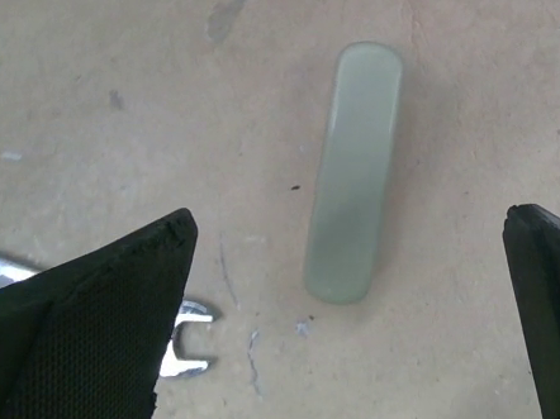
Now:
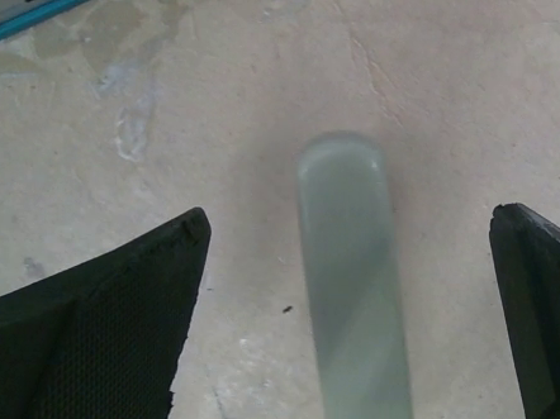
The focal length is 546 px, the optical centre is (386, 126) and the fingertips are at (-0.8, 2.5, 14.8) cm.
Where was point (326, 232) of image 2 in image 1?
[345, 126]
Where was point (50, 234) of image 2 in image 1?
[135, 79]
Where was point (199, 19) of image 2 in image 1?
out of view
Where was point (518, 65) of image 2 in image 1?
[529, 54]
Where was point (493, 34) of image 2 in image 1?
[515, 26]
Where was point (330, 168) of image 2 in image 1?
[366, 63]
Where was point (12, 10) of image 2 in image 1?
out of view
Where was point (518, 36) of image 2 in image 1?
[535, 32]
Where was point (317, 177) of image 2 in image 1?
[355, 66]
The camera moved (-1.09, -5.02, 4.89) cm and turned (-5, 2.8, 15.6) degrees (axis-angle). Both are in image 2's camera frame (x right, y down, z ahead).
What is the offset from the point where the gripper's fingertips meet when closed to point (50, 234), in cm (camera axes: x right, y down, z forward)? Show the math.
Match in image 1: (135, 79)
Lens distortion: small
Corrected for the turn = (135, 79) rotated by (5, -2.8, -15.6) degrees = (90, 105)
Disparity in y = 105 - 234 = -129 px
Pixels from centre = 105 - 126 = -21 px
Depth = (focal length * move down - pixels from centre * move ahead) / disparity = (546 * (-5.02) - (-21) * 4.89) / (-129) = (-2740.92 - (-102.69)) / (-129) = -2638.23 / (-129) = 20.5 cm
Right of the camera ~ -12.8 cm
Down from the camera ~ 4.1 cm
From the fingertips = (right, down, depth) - fingertips = (-12.8, 4.1, 20.5) - (-0.8, 2.5, 14.8) = (-12.0, 1.6, 5.7) cm
If I closed now, would that point be between the fingertips? no
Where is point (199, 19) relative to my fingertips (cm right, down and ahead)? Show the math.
Match in image 1: out of view, so can't triangulate
Depth ~ 21.4 cm
Right of the camera = (x - centre x) * depth / focal length = (199 - 386) * 21.4 / 546 = -7.3 cm
Down from the camera = (y - centre y) * depth / focal length = (19 - 126) * 21.4 / 546 = -4.2 cm
From the fingertips = (right, down, depth) - fingertips = (-7.3, -4.2, 21.4) - (-0.8, 2.5, 14.8) = (-6.5, -6.7, 6.6) cm
If I closed now, would that point be between the fingertips? no
